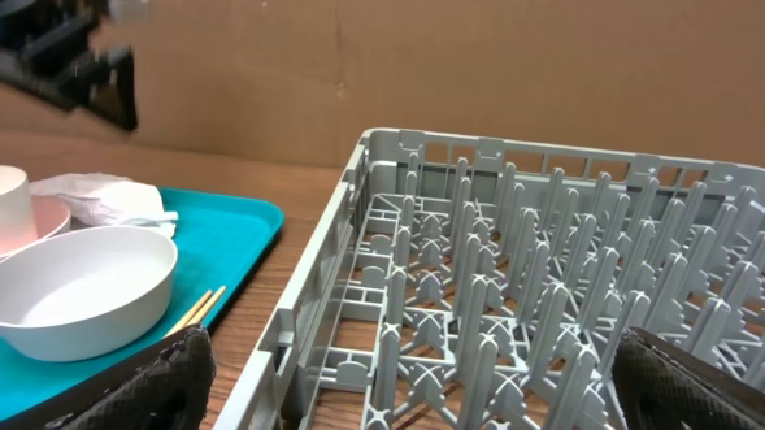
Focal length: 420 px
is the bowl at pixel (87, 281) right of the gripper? No
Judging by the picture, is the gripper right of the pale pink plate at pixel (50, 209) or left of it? Right
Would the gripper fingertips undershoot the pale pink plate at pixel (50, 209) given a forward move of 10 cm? Yes
